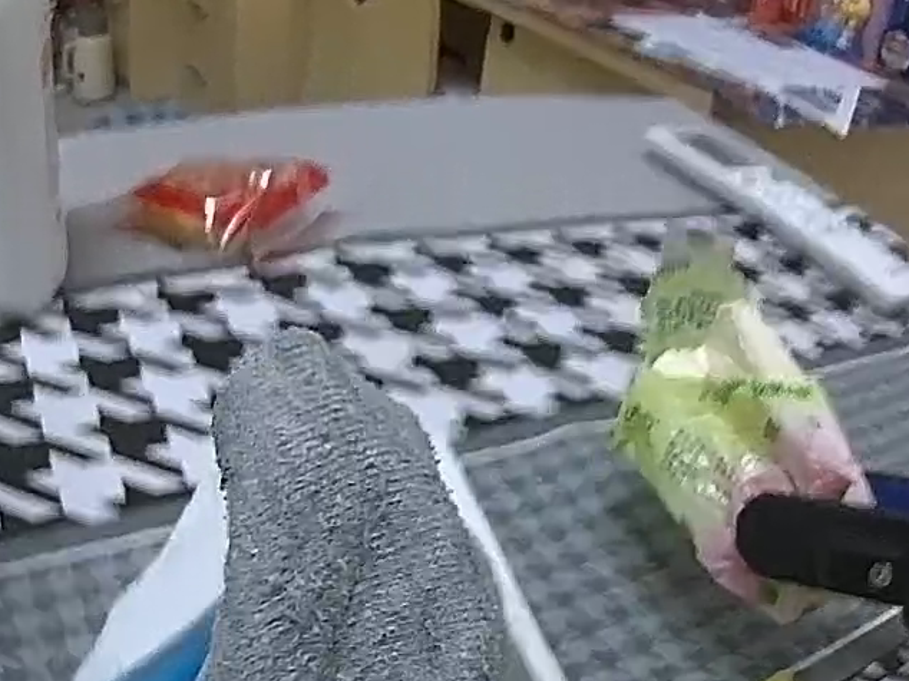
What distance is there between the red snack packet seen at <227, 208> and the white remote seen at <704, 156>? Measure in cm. 28
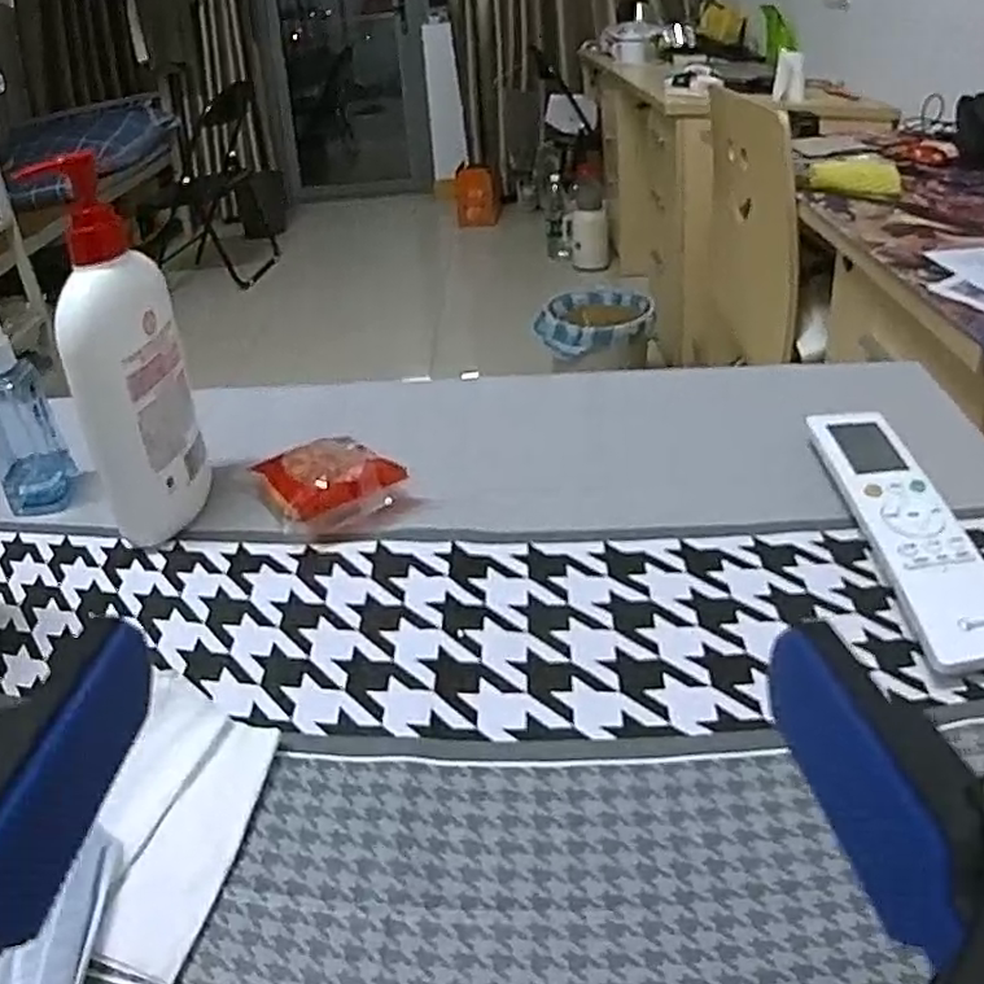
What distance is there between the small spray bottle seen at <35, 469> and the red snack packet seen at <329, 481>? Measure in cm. 19
